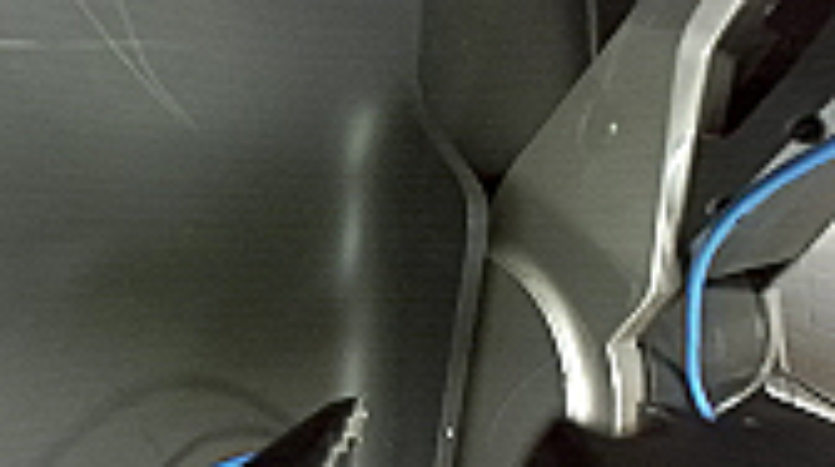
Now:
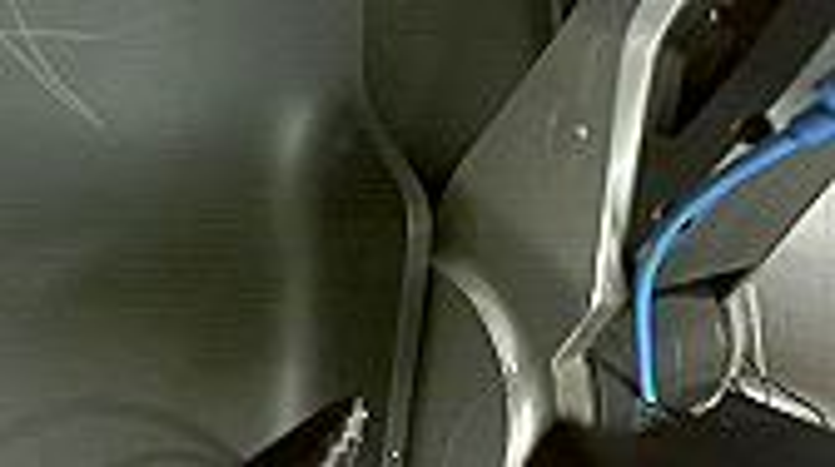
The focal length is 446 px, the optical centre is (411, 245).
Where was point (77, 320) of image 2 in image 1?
[170, 302]
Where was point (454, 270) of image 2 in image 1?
[509, 261]
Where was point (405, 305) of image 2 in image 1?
[462, 293]
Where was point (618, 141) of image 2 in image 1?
[673, 139]
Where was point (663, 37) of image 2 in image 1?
[717, 41]
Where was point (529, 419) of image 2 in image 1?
[583, 399]
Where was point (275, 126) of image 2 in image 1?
[341, 125]
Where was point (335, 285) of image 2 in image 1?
[394, 274]
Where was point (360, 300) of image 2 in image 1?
[418, 288]
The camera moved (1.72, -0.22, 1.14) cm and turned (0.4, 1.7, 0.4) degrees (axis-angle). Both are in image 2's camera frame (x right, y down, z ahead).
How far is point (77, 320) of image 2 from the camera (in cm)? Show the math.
In image 1: (170, 302)
Lens distortion: small
Corrected for the turn = (170, 302) rotated by (-0.4, -1.7, -0.4) degrees = (153, 308)
Parallax in x = 153 − 77 = 76 px
Pixels from centre = 153 − 411 = -258 px
Depth = (focal length × move right − pixels from centre × move ahead) / parallax = (446 × 1.72 − (-258) × 1.14) / 76 = (767.12 − (-294.12)) / 76 = 1061.24 / 76 = 14.0 cm
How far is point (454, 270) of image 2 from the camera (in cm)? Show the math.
In image 1: (509, 261)
Lens distortion: small
Corrected for the turn = (509, 261) rotated by (-0.4, -1.7, -0.4) degrees = (495, 263)
Parallax in x = 495 − 454 = 41 px
Pixels from centre = 495 − 411 = 84 px
Depth = (focal length × move right − pixels from centre × move ahead) / parallax = (446 × 1.72 − 84 × 1.14) / 41 = (767.12 − 95.76) / 41 = 671.36 / 41 = 16.4 cm
